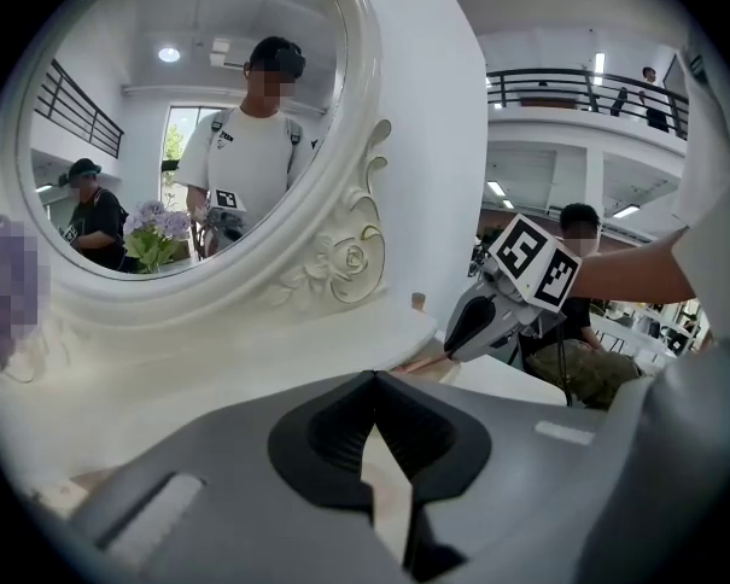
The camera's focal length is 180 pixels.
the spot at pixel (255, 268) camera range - 185 mm.
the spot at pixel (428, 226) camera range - 433 mm.
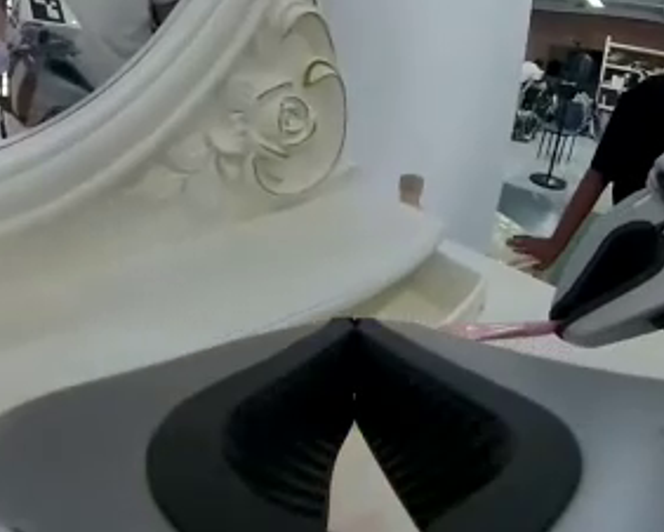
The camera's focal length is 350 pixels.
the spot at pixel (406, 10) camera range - 346 mm.
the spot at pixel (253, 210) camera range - 329 mm.
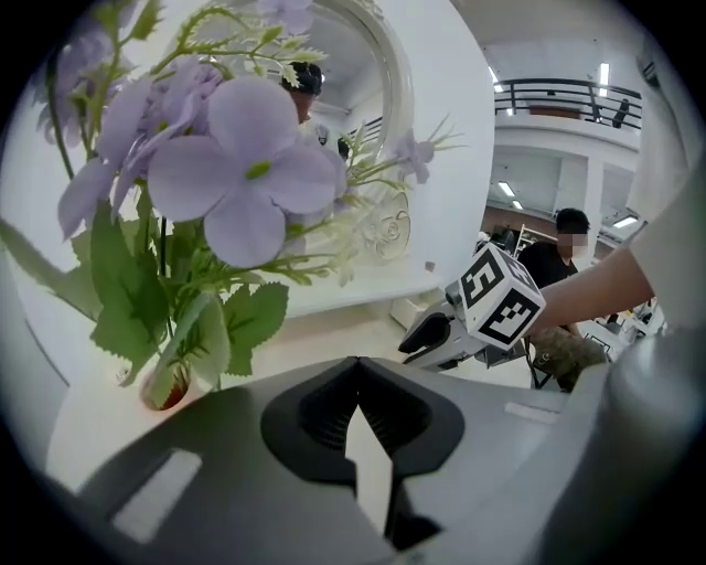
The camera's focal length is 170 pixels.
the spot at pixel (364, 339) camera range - 308 mm.
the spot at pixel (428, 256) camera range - 564 mm.
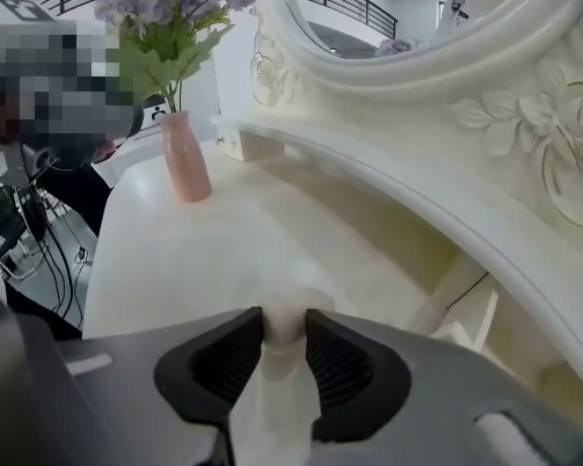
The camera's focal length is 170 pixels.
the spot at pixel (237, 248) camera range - 183 mm.
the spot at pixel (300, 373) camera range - 101 mm.
